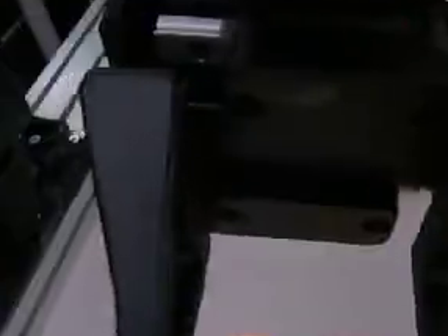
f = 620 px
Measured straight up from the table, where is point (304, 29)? about 0.330 m
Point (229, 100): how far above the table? about 0.320 m
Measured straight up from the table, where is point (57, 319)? about 0.000 m
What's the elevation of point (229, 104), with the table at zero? about 0.319 m
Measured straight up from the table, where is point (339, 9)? about 0.330 m
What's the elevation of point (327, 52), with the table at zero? about 0.328 m
